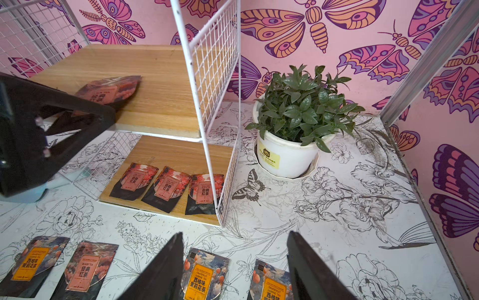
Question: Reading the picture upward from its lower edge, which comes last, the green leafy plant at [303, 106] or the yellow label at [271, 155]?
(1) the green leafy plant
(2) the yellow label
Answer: (1) the green leafy plant

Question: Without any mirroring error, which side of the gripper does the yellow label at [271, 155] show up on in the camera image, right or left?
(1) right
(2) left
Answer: (1) right

